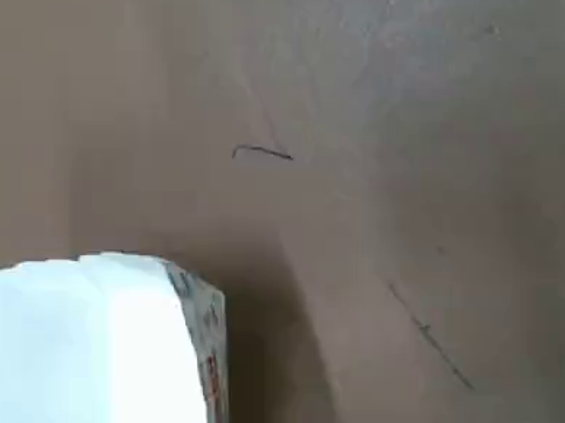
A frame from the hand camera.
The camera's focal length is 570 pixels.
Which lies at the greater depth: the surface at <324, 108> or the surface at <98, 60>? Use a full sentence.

Between the surface at <324, 108> and the surface at <98, 60>, the greater distance from the camera belongs to the surface at <98, 60>.

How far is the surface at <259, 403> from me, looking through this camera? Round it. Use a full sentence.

Relative to the camera, the surface at <259, 403> sits at a depth of 19 centimetres.

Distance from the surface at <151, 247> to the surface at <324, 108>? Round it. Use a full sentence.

Between the surface at <324, 108> and the surface at <151, 247>, the distance is 8 centimetres.

